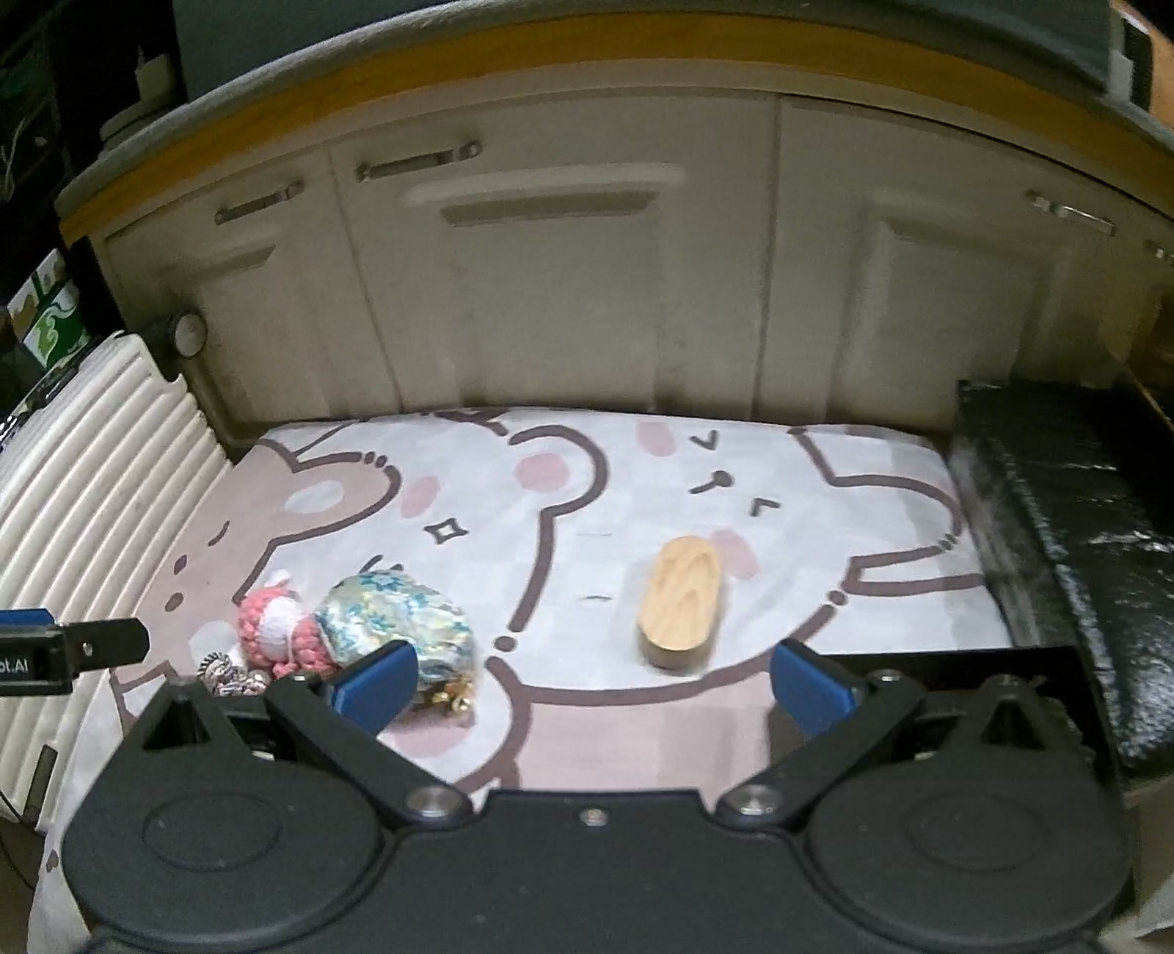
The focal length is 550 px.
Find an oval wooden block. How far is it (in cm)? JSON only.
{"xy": [679, 610], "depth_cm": 32.8}
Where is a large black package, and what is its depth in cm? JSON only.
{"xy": [1062, 472], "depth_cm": 30.6}
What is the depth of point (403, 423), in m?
0.517
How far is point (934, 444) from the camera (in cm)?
45.5
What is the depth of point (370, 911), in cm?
3.7
